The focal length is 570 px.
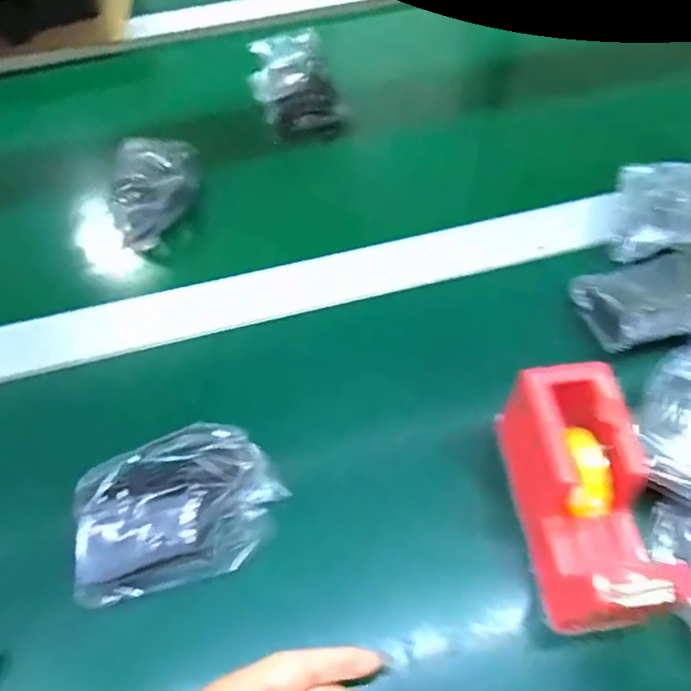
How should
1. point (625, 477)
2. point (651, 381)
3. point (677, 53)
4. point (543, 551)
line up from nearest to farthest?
1. point (625, 477)
2. point (543, 551)
3. point (651, 381)
4. point (677, 53)

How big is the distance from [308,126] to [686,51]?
376mm

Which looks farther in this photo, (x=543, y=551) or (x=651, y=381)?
(x=651, y=381)

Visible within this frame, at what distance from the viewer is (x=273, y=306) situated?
446mm

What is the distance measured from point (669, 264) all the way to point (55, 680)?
526 millimetres

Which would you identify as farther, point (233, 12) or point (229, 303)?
point (233, 12)

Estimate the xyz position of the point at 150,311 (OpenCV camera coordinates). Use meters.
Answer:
(-0.151, -0.026, 0.438)

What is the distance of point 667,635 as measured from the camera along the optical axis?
307mm

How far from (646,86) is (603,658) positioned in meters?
0.529

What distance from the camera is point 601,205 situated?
0.470 m

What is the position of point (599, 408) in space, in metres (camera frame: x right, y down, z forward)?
(0.137, 0.034, 0.305)

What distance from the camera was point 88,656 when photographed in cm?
41.4

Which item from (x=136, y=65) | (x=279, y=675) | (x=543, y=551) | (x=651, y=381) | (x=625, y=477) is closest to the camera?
(x=279, y=675)

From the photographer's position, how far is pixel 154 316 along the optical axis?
1.436ft

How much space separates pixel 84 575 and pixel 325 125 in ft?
1.557

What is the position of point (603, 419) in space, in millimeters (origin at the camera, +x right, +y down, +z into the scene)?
(138, 40, 302)

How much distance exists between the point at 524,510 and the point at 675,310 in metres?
0.172

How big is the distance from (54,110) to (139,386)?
481 mm

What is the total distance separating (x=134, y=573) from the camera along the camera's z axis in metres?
0.317

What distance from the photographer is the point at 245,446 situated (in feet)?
1.138

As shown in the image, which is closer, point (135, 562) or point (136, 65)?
point (135, 562)

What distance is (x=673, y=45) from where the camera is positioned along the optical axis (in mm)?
550

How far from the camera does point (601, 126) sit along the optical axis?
0.594 metres
